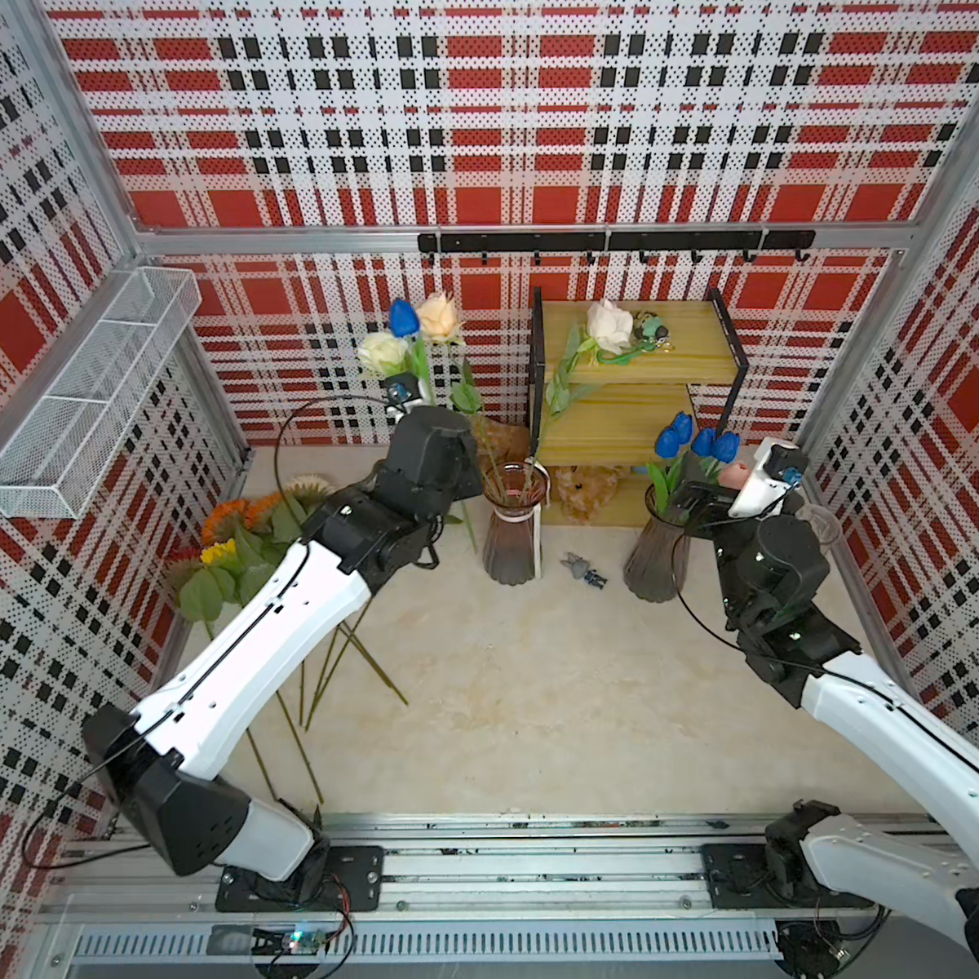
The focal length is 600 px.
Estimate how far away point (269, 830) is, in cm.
57.0
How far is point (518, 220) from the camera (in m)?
0.915
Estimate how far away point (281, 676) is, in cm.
46.0
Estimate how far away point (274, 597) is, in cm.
45.8
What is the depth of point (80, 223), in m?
0.822
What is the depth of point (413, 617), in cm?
99.3
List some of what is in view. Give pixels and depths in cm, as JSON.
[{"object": "red daisy flower", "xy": [179, 564], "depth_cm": 100.8}, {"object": "green toy with lanyard", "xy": [649, 334], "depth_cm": 89.5}, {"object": "circuit board on rail", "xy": [268, 941], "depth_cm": 73.3}, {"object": "black hook rail", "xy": [750, 241], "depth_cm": 90.8}, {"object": "small yellow daisy", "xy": [205, 557], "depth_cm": 100.8}]
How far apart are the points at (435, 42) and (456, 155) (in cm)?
13.1
